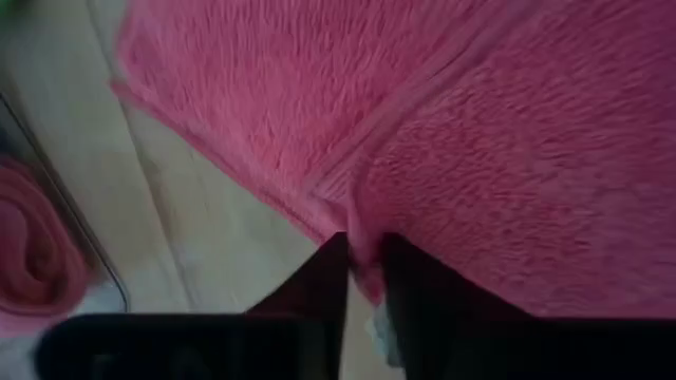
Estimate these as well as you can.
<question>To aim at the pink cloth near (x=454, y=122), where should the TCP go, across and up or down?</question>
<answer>2.4cm right; 4.0cm up.</answer>
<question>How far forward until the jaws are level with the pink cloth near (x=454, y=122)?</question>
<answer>0.5cm.</answer>
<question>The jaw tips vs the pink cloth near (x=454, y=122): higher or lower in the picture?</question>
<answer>Lower.</answer>
